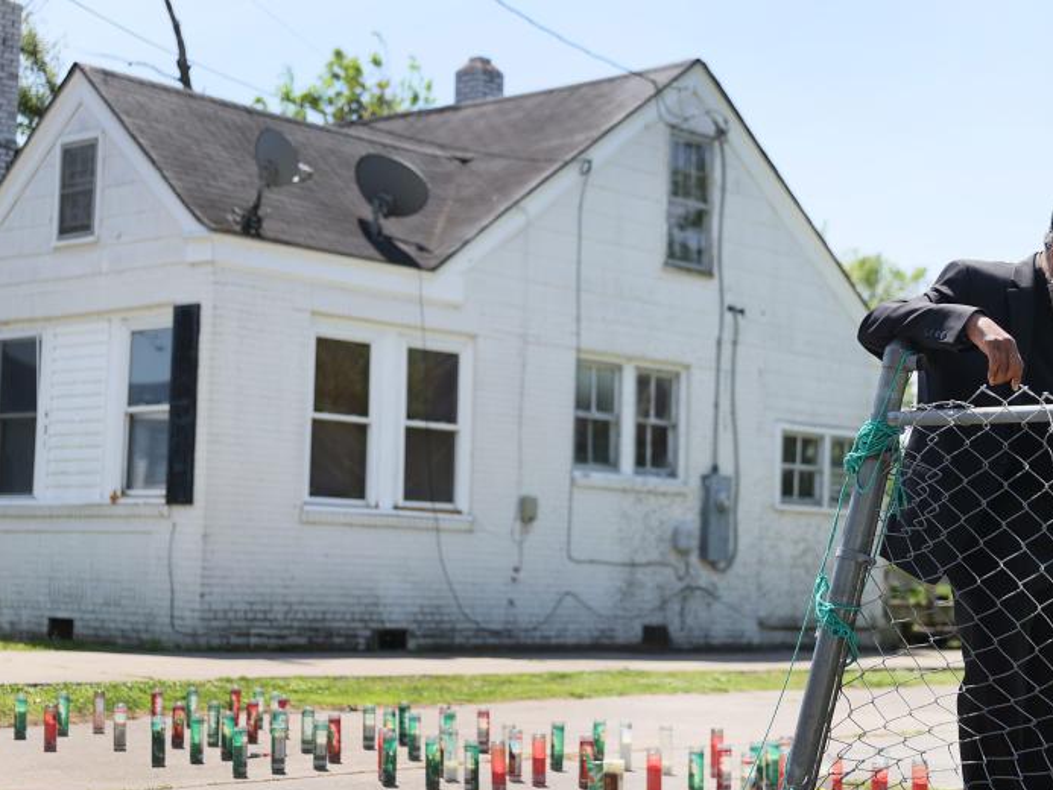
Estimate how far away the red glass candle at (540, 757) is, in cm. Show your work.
Endpoints: (539, 733), (539, 787)
True span ≈ 26.5 cm
Apparent span = 787 − 733 = 54 px
Focal length ≈ 1690 px
Distance from the camera = focal length × true span / apparent span = 1690 × 26.5 / 54 = 829.4 cm
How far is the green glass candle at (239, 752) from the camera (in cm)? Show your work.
Endpoints: (239, 725), (239, 779)
True span ≈ 25.6 cm
Apparent span = 779 − 725 = 54 px
Distance from the camera = focal length × true span / apparent span = 1690 × 25.6 / 54 = 801.2 cm
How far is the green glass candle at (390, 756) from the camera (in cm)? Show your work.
Endpoints: (388, 731), (388, 788)
True span ≈ 27.0 cm
Apparent span = 788 − 731 = 57 px
Distance from the camera = focal length × true span / apparent span = 1690 × 27.0 / 57 = 800.5 cm
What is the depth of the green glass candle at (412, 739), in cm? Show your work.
Endpoints: (413, 711), (413, 762)
True span ≈ 26.6 cm
Apparent span = 762 − 711 = 51 px
Distance from the camera = focal length × true span / apparent span = 1690 × 26.6 / 51 = 881.5 cm
